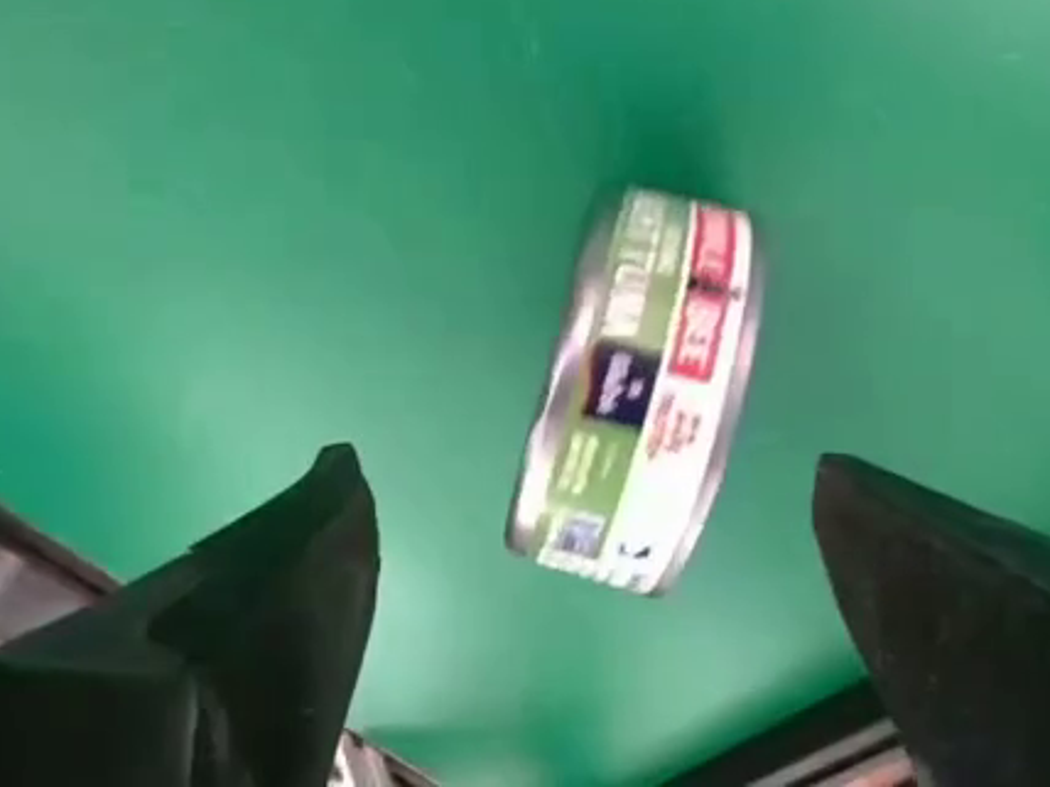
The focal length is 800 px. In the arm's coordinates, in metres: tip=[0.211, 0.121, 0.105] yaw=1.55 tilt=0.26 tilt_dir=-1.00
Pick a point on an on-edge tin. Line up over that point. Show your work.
On-edge tin: at (648, 381)
Going straight down, the gripper lands at: (630, 360)
Offset right in the image ≈ 0.003 m
Offset up in the image ≈ -0.004 m
Image right, in the arm's axes = (cos(yaw), sin(yaw)) = (cos(1.55), sin(1.55)) = (0.021, 1.000)
Image up, in the arm's axes = (-sin(yaw), cos(yaw)) = (-1.000, 0.021)
Move = offset right * image right + offset up * image up = 0.003 * (0.021, 1.000) + (-0.004) * (-1.000, 0.021) = (0.004, 0.003) m
Goal = tip + move = (0.211, 0.121) + (0.004, 0.003) = (0.215, 0.124) m
Length of the move = sqrt(0.004^2 + 0.003^2) = 0.005 m
Lined up to begin with (within 0.02 m)? 0.005 < 0.02, so yes
